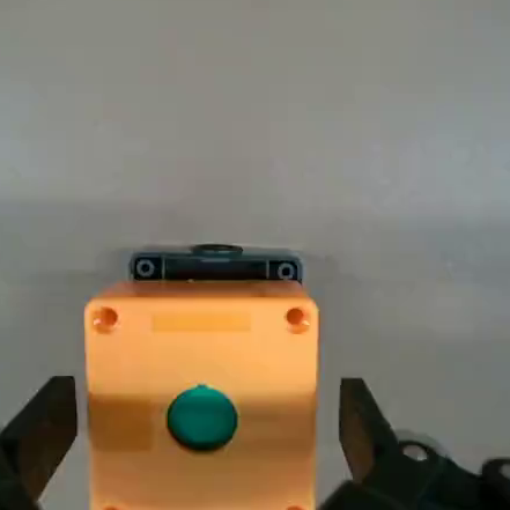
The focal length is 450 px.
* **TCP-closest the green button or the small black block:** green button
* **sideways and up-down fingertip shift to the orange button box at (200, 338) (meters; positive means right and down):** [-0.001, -0.025]
